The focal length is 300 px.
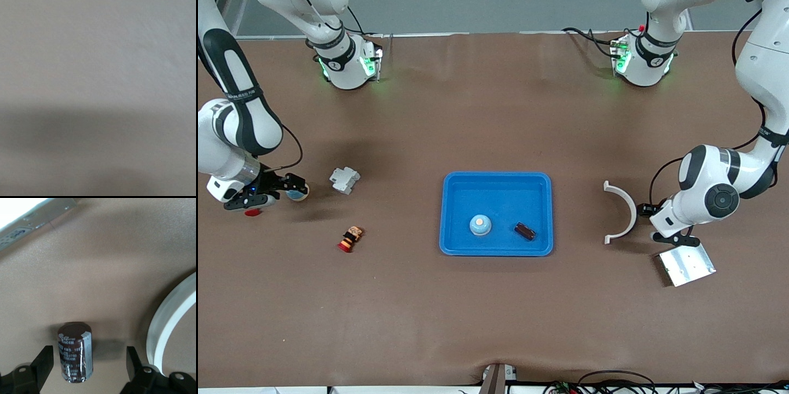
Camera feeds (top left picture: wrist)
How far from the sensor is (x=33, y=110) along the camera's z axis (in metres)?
0.214

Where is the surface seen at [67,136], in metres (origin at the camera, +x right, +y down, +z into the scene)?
(-0.022, 0.028, 0.212)

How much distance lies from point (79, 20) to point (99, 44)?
0.069 feet

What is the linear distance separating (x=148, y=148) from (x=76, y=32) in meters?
0.092

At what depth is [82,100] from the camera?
0.689ft

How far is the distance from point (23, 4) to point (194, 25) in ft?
0.375

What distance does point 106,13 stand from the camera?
0.678 feet

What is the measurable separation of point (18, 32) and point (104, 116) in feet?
0.273

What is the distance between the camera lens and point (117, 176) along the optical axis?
20.9cm

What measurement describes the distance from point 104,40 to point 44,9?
47mm

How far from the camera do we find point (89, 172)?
211 mm

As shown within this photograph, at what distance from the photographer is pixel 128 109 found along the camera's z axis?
0.207 meters

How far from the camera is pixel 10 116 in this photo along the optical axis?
8.51 inches

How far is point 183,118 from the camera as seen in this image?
0.203m

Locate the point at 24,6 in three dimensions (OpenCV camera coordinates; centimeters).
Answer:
(-5.0, -6.2, 21.3)

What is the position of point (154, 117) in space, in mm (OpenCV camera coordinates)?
(38, 13, 205)

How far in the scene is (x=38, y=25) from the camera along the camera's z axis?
0.696 feet

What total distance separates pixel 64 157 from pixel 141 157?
54 mm
